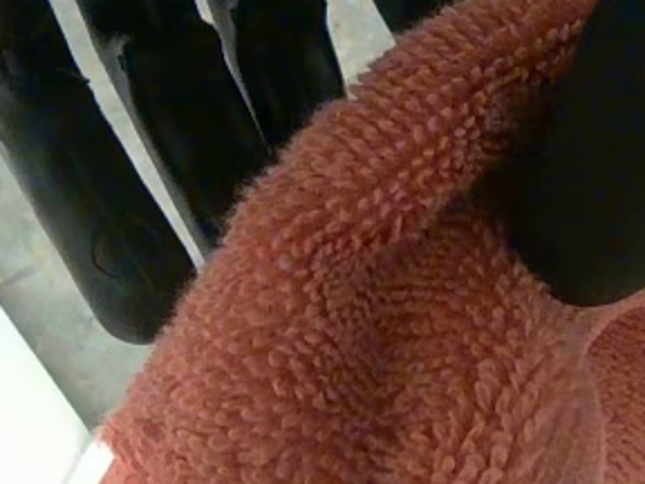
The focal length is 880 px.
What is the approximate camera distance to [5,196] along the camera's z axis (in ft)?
2.32

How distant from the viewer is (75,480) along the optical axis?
0.64 meters

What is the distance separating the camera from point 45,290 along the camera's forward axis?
72.3 centimetres

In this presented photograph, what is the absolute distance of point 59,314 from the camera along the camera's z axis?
0.73 metres

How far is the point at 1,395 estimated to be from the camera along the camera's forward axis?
64.6 cm
